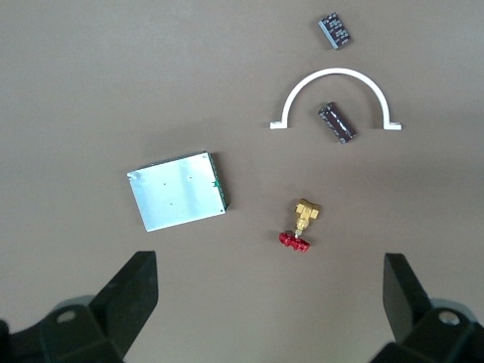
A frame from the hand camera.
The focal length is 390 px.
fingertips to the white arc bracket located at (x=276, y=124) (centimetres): 42.4
